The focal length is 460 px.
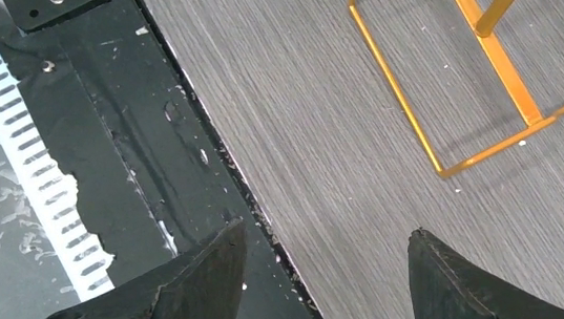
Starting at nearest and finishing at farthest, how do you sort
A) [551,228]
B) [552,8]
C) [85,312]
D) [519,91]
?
[85,312] < [519,91] < [551,228] < [552,8]

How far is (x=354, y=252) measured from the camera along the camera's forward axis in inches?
12.19

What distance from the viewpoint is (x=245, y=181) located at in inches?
12.83

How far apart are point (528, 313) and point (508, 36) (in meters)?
0.323

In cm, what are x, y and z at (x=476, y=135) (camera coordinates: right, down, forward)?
(14.4, -1.8, 32.3)

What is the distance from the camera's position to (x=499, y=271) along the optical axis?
300 mm

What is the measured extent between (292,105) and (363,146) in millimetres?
60

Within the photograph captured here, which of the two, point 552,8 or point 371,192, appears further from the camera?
point 552,8

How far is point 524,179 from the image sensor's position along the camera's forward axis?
31.4cm

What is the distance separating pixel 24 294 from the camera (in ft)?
1.029

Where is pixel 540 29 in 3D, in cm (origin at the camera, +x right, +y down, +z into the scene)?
(20.2, -10.2, 33.9)

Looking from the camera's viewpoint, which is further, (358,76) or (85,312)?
(358,76)

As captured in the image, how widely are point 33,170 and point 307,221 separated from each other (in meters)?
0.193

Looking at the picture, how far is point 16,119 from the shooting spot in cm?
34.2

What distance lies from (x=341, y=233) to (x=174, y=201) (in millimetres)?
118

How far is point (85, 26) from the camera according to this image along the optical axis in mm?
357

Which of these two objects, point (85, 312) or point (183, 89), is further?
point (183, 89)

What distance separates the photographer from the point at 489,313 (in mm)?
73

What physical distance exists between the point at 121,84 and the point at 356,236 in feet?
0.662

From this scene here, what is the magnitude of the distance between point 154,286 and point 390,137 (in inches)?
10.17

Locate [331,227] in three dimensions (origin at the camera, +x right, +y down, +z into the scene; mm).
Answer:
(35, 48, 314)

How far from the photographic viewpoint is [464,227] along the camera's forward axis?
309 mm

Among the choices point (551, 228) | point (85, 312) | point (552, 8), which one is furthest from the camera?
point (552, 8)
